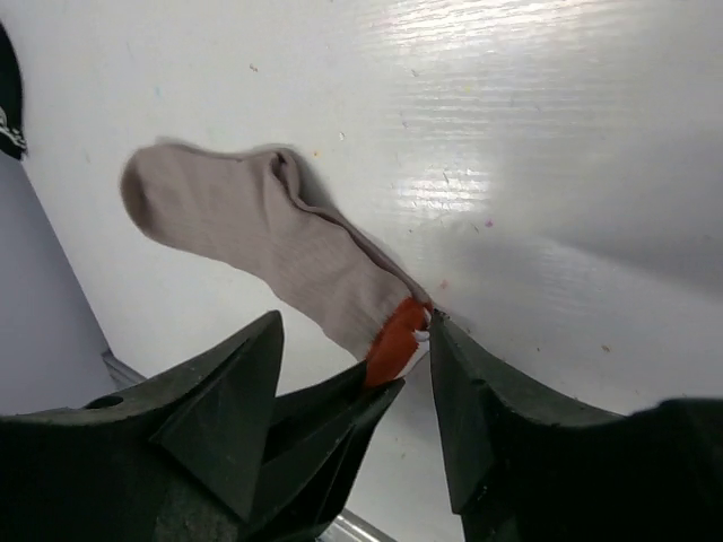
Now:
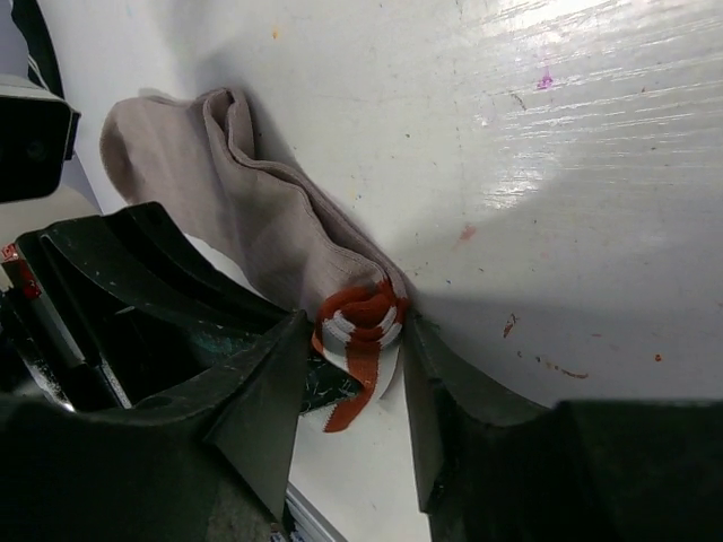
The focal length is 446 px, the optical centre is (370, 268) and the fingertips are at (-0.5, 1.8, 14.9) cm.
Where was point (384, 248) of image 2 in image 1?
[410, 275]
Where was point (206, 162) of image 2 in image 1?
[250, 204]
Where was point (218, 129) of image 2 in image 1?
[279, 183]
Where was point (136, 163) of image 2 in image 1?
[153, 198]
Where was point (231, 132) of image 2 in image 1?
[290, 186]
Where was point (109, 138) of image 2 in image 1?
[129, 178]
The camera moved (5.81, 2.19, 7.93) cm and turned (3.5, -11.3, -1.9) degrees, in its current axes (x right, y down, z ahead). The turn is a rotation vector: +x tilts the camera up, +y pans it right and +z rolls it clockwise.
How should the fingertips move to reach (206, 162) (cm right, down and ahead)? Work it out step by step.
Match in image 1: (250, 204)
Lens distortion: small
Corrected for the turn = (250, 204) rotated by (-3.5, 11.3, 1.9) degrees = (343, 231)
Disparity in x = 343 - 206 = 137 px
Pixels from centre = 343 - 370 = -27 px
Depth = (focal length × move right - pixels from centre × move ahead) / disparity = (446 × 5.81 - (-27) × 7.93) / 137 = (2591.26 - (-214.11)) / 137 = 2805.37 / 137 = 20.5 cm
Right of the camera = (x - centre x) × depth / focal length = (206 - 370) × 20.5 / 446 = -7.5 cm
Down from the camera = (y - centre y) × depth / focal length = (162 - 268) × 20.5 / 446 = -4.9 cm
Offset = (right, down, depth) - fingertips = (-7.5, -4.9, 20.5) - (-0.5, 1.8, 14.9) = (-7.0, -6.7, 5.6) cm
Would closing now pinch that exact spot? no
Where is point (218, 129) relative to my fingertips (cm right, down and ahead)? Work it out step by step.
Match in image 1: (279, 183)
Lens distortion: small
Corrected for the turn = (279, 183) rotated by (-3.5, 11.3, 1.9) degrees = (371, 211)
Disparity in x = 371 - 218 = 153 px
Pixels from centre = 371 - 370 = 1 px
Depth = (focal length × move right - pixels from centre × move ahead) / disparity = (446 × 5.81 - 1 × 7.93) / 153 = (2591.26 - 7.93) / 153 = 2583.33 / 153 = 16.9 cm
Right of the camera = (x - centre x) × depth / focal length = (218 - 370) × 16.9 / 446 = -5.8 cm
Down from the camera = (y - centre y) × depth / focal length = (129 - 268) × 16.9 / 446 = -5.3 cm
Offset = (right, down, depth) - fingertips = (-5.8, -5.3, 16.9) - (-0.5, 1.8, 14.9) = (-5.3, -7.1, 2.0) cm
Would closing now pinch that exact spot? no
